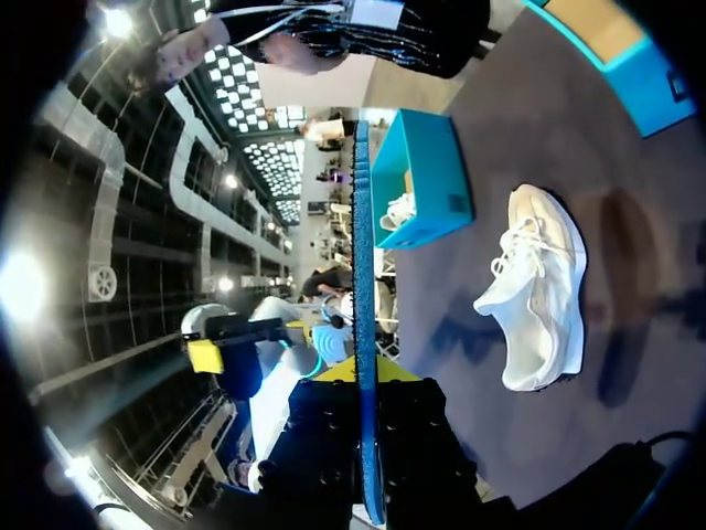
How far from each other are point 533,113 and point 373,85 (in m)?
5.266

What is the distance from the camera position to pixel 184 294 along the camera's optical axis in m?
4.638

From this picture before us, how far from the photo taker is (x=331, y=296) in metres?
3.135

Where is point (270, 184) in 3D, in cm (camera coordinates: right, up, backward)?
(-332.1, 293.4, -700.0)

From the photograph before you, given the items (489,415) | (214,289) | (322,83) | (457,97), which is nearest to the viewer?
(489,415)

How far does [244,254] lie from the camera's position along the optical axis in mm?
7006

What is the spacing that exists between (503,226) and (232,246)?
7.943m

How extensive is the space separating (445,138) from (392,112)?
3.429 metres

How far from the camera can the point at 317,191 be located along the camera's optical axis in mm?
7008

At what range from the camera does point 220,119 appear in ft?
15.925

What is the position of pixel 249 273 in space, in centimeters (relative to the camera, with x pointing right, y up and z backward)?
(-400.1, -6.1, -710.0)

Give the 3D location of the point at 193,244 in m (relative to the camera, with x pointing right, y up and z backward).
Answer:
(-4.785, 0.734, -5.000)

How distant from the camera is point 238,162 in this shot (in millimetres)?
6391

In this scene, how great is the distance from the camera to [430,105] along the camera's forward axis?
196.3cm

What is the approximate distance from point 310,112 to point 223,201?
3891 millimetres

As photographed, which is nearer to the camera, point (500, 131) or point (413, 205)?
point (500, 131)

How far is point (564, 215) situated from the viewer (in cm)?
22.0

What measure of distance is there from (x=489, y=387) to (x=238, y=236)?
26.311 feet

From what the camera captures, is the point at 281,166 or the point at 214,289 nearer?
the point at 214,289

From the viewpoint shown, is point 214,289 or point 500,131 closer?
point 500,131

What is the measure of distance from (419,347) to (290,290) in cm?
712.9

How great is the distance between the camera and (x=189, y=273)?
4832mm

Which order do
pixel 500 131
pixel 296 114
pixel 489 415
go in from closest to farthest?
pixel 500 131 → pixel 489 415 → pixel 296 114
